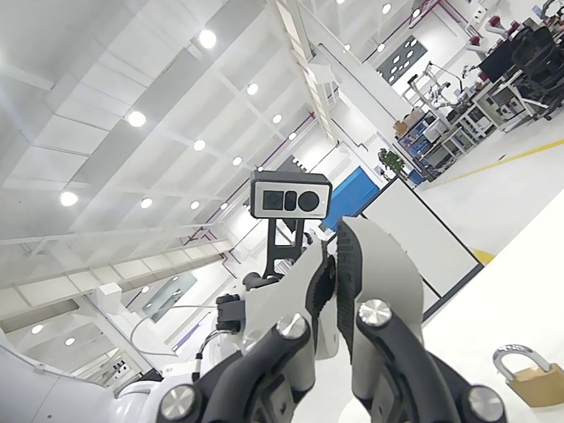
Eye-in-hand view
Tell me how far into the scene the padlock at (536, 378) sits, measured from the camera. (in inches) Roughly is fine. 9 inches
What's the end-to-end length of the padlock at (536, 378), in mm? 63 millimeters
